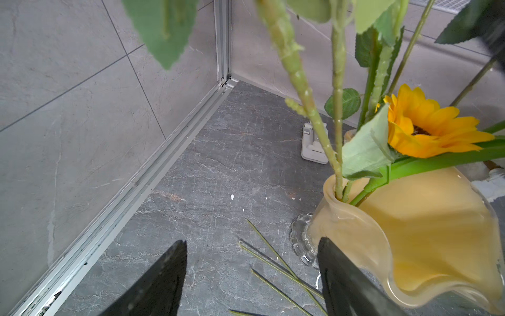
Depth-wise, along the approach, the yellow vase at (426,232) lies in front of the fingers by 2.4in.
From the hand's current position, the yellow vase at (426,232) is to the right.
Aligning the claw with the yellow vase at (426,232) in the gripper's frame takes 6.8in to the right and 2.3in down.
